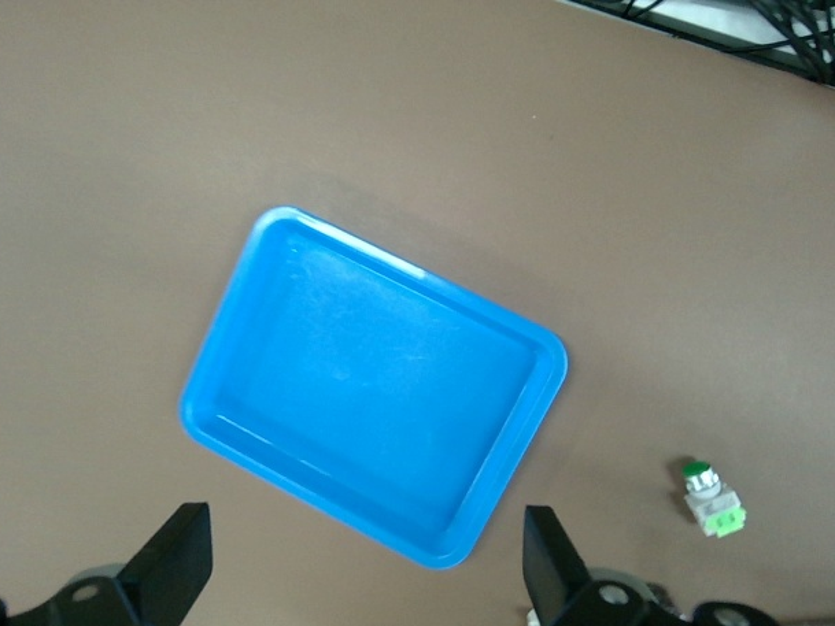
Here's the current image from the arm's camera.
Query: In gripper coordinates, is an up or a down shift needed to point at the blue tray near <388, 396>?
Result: down
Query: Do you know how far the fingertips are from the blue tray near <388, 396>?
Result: 38.1 centimetres
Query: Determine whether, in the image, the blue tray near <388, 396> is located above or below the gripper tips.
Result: above
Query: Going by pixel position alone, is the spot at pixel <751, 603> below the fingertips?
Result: yes
